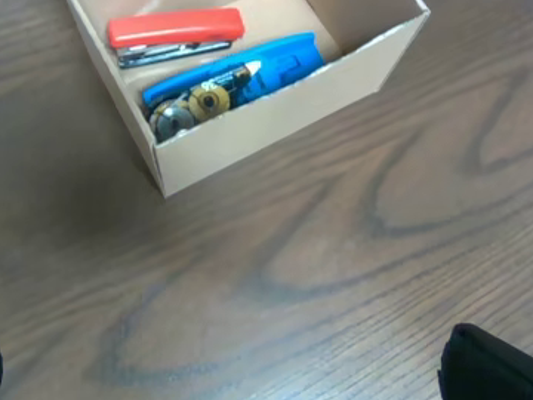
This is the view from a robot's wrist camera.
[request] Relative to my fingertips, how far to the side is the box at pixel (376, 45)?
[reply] About 3.9 inches to the right.
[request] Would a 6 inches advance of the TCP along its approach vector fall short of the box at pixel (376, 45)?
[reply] Yes.
